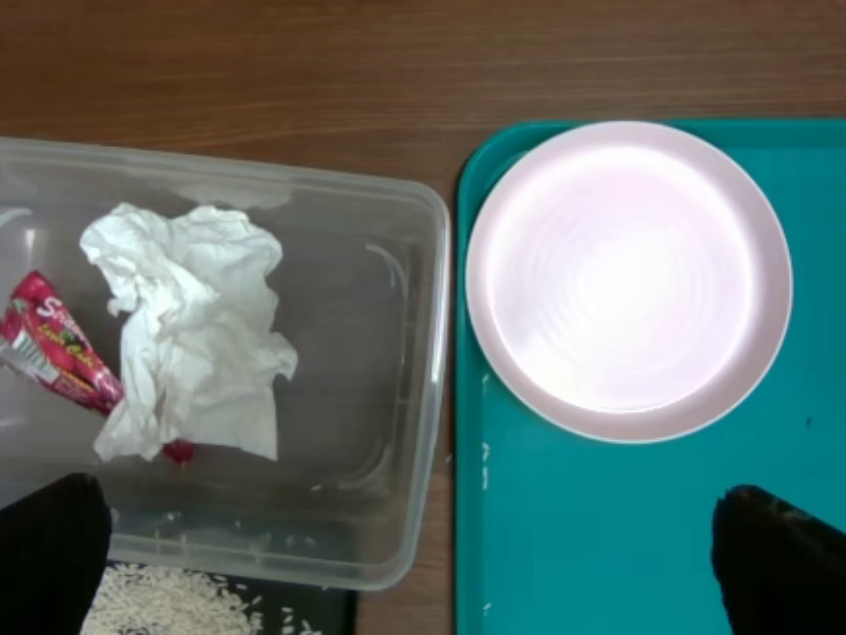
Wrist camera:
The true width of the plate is 188mm.
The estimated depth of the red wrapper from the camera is 352mm.
